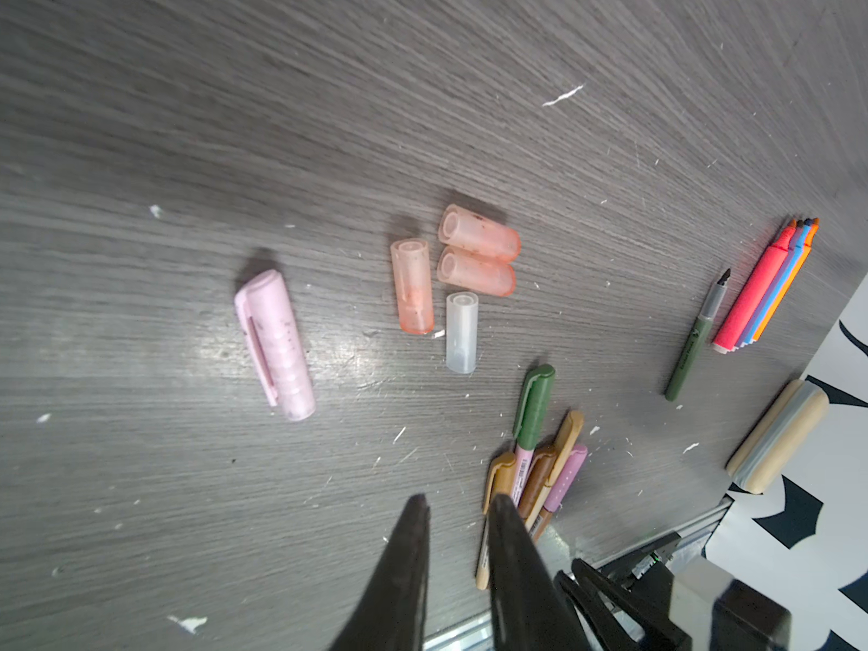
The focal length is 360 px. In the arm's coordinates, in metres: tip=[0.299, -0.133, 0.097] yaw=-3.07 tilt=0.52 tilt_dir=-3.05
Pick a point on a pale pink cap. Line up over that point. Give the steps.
Pale pink cap: pixel (467, 231)
Spot straight below the gripper: (355, 352)
Gap right in the picture ≈ 0.049 m
Gap up in the picture ≈ 0.048 m
Picture right, in the arm's axes = (cos(yaw), sin(yaw)) = (cos(-3.07), sin(-3.07)) = (-0.997, -0.072)
Picture up, in the arm's axes = (-sin(yaw), cos(yaw)) = (0.072, -0.997)
Move = gap right × picture right + gap up × picture up = 0.049 × (-0.997, -0.072) + 0.048 × (0.072, -0.997) = (-0.045, -0.051) m
Goal = tip + move = (0.299, -0.133) + (-0.045, -0.051) = (0.254, -0.184) m
Length of the move = √((-0.045)² + (-0.051)²) = 0.068 m
Lined up already (within 0.02 m)? 0.068 ≥ 0.02, so no
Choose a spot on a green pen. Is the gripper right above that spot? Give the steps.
Green pen: pixel (702, 326)
Spot straight below the gripper: (355, 352)
Gap right in the picture ≈ 0.288 m
Gap up in the picture ≈ -0.061 m (measured parallel to the ground, though from here the point appears above the landing spot)
Picture right, in the arm's axes = (cos(yaw), sin(yaw)) = (cos(-3.07), sin(-3.07)) = (-0.997, -0.072)
Picture up, in the arm's axes = (-sin(yaw), cos(yaw)) = (0.072, -0.997)
Move = gap right × picture right + gap up × picture up = 0.288 × (-0.997, -0.072) + (-0.061) × (0.072, -0.997) = (-0.292, 0.040) m
Goal = tip + move = (0.299, -0.133) + (-0.292, 0.040) = (0.007, -0.093) m
Length of the move = √((-0.292)² + 0.040²) = 0.295 m
Lined up (within 0.02 m)? 0.295 ≥ 0.02, so no
